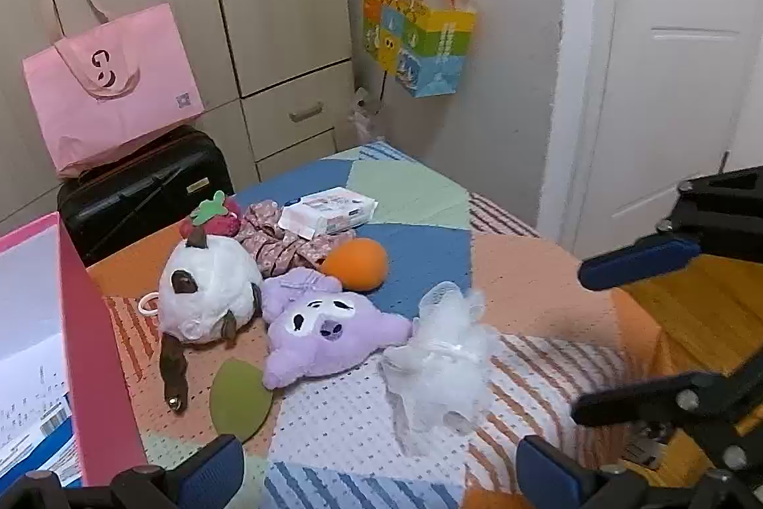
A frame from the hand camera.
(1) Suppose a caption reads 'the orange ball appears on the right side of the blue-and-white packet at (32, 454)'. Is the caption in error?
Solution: No.
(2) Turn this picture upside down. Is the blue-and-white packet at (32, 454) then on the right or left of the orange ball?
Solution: Right.
